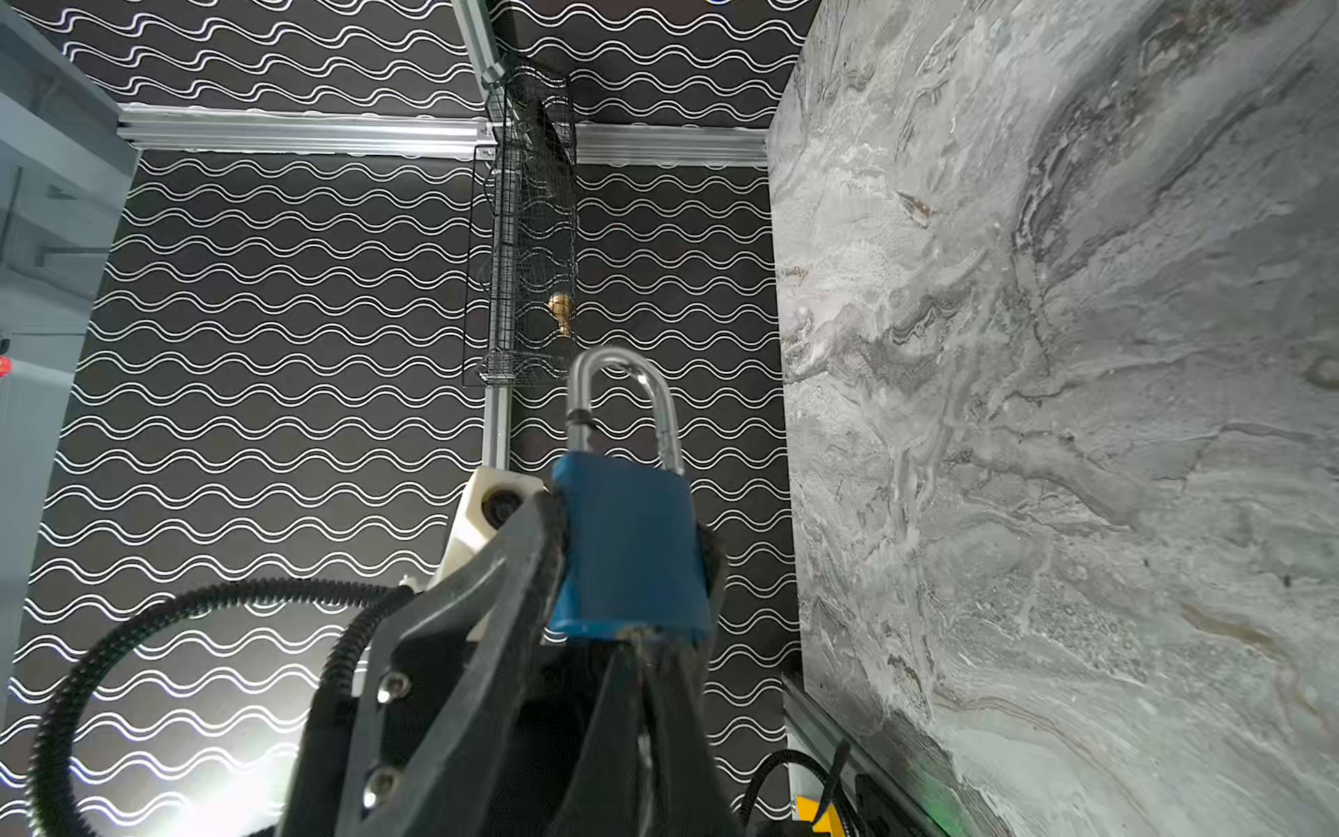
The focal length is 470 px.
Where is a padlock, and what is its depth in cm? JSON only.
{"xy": [634, 585], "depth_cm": 9.6}
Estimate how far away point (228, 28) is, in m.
0.578
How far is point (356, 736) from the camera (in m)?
0.109
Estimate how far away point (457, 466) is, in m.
0.632
